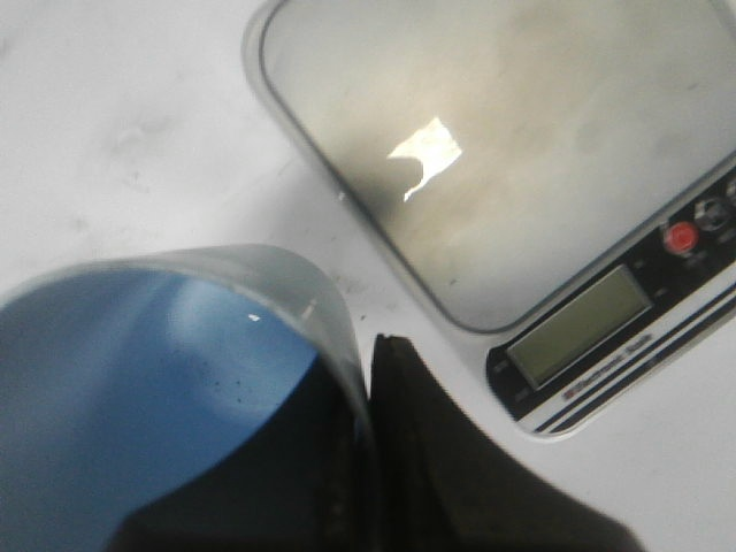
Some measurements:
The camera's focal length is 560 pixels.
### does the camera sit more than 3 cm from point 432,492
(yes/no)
yes

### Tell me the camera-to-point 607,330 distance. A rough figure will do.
Roughly 22 cm from the viewpoint.

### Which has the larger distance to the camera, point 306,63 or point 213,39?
That would be point 213,39.

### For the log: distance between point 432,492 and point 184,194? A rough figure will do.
The distance is about 20 cm.

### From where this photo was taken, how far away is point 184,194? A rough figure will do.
24 cm, roughly.

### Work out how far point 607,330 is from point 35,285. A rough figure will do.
It's about 23 cm.

